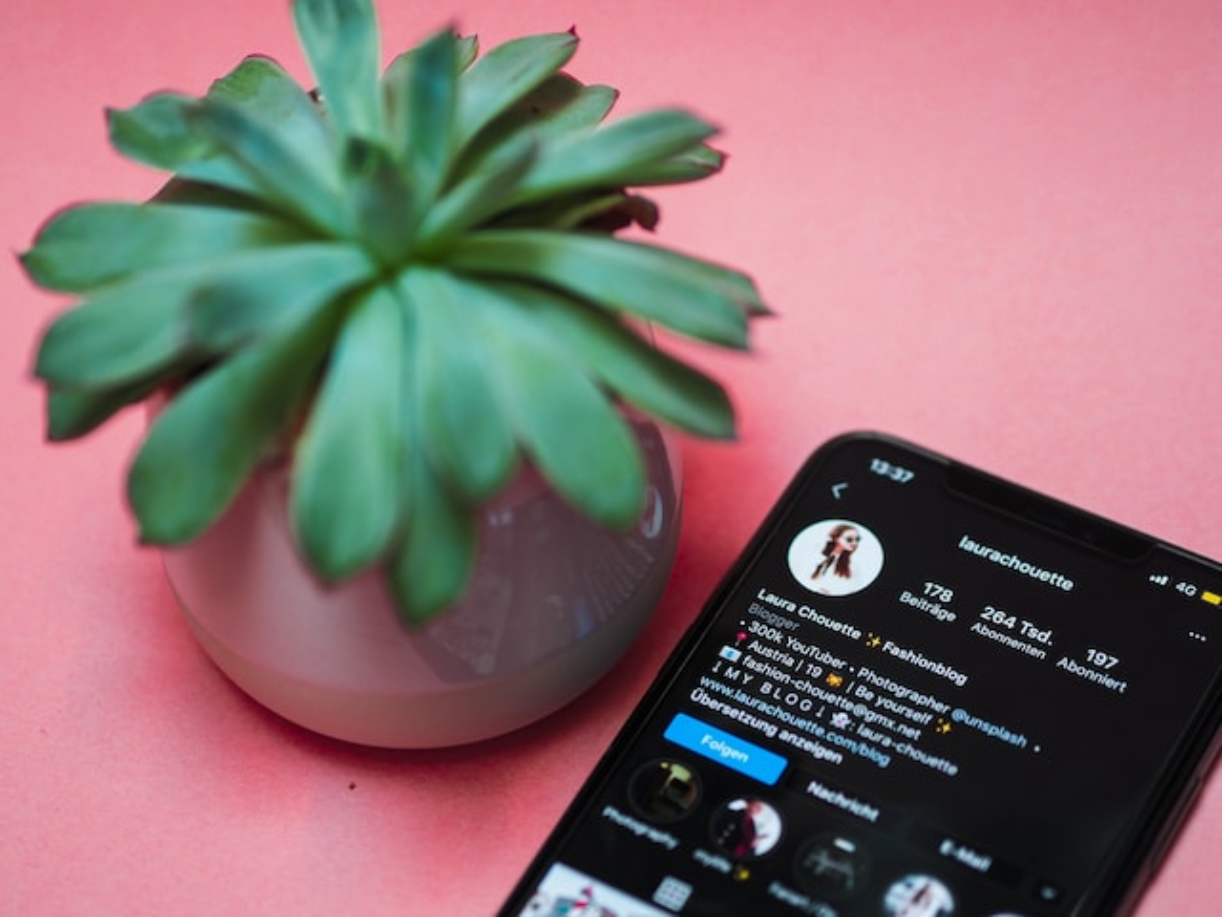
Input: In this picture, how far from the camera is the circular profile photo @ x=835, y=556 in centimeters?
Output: The circular profile photo @ x=835, y=556 sits about 41.3 cm away.
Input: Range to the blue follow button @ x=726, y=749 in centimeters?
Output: Roughly 39.1 cm from the viewpoint.
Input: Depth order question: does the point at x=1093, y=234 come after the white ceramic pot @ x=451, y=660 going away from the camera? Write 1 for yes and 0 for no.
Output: 1
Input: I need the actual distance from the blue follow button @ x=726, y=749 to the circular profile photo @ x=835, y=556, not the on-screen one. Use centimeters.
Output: Estimated: 3.7 cm.
